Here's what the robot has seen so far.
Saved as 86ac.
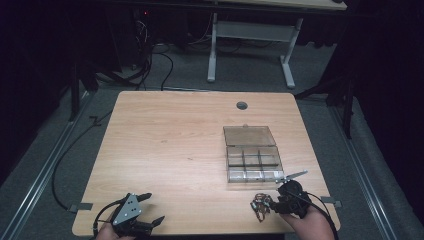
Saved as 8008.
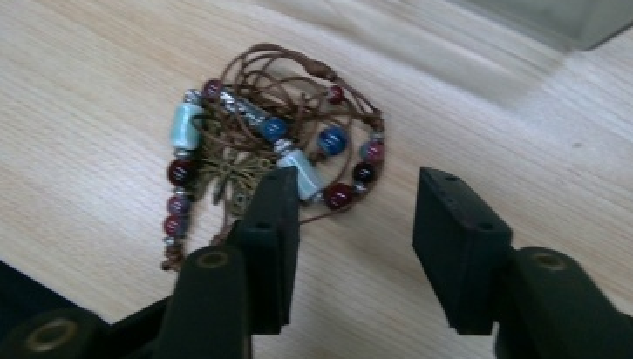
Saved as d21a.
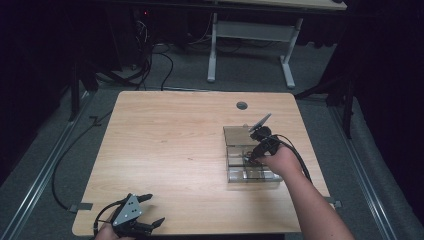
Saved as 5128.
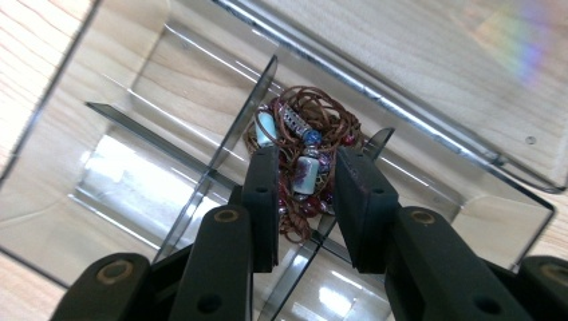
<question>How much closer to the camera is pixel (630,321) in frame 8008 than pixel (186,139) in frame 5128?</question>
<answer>9.2 centimetres</answer>
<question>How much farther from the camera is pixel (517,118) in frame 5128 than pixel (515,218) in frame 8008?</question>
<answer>2.3 centimetres</answer>
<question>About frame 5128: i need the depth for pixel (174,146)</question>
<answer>Approx. 15.1 centimetres</answer>
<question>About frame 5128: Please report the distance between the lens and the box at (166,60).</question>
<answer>Approx. 14.7 centimetres</answer>
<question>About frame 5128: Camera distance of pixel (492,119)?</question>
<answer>Approx. 14.9 centimetres</answer>
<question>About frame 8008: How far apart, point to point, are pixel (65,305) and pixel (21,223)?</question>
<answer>Approx. 3.5 centimetres</answer>
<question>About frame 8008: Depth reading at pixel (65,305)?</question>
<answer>Approx. 14.4 centimetres</answer>
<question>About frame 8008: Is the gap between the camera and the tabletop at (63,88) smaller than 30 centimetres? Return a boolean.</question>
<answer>True</answer>
